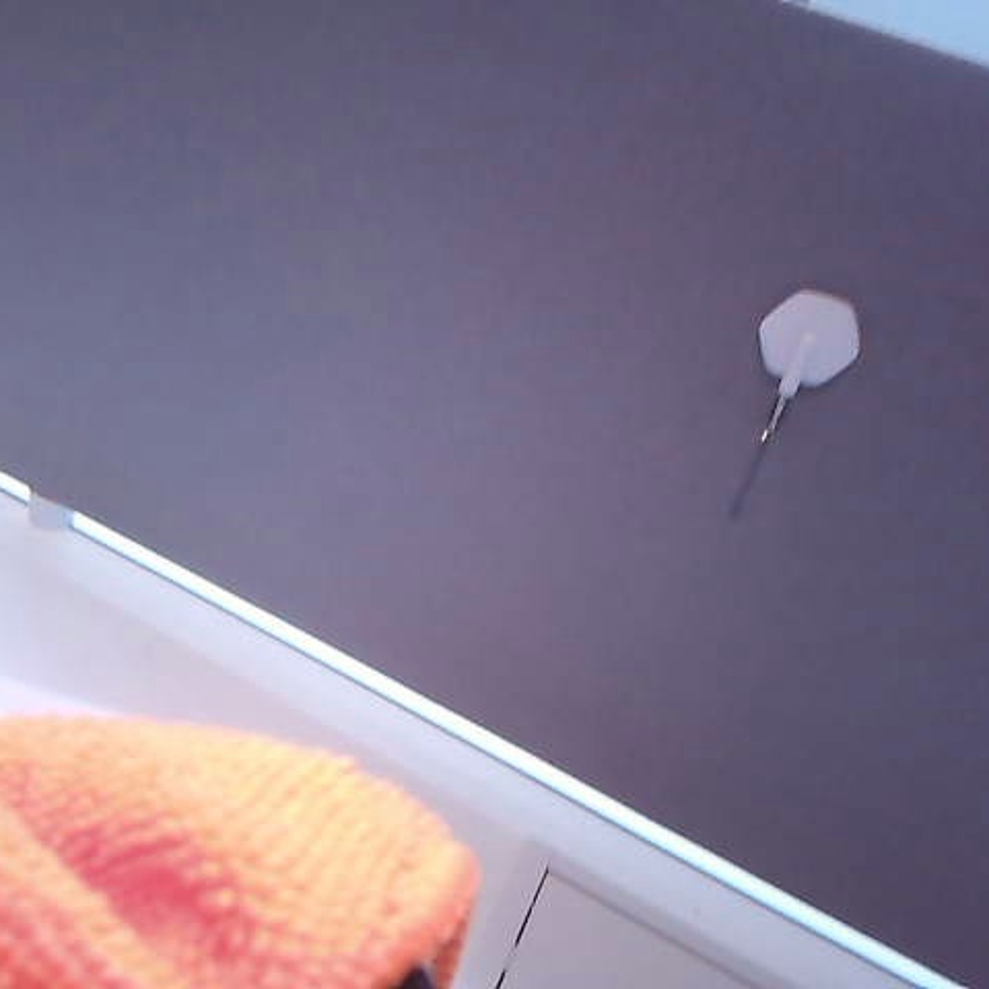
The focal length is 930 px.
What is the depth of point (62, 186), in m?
0.408
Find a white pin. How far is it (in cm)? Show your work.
Position in the image: (806, 336)
Edge pixels: (761, 324), (818, 387)
Span in the image = sqrt((818 - 761)^2 + (387 - 324)^2) = 85 px
Actual span: about 2.8 cm
Depth = focal length * actual span / span in the image = 930 * 2.8 / 85 = 30.6 cm
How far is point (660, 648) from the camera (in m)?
0.382
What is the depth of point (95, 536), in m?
0.513
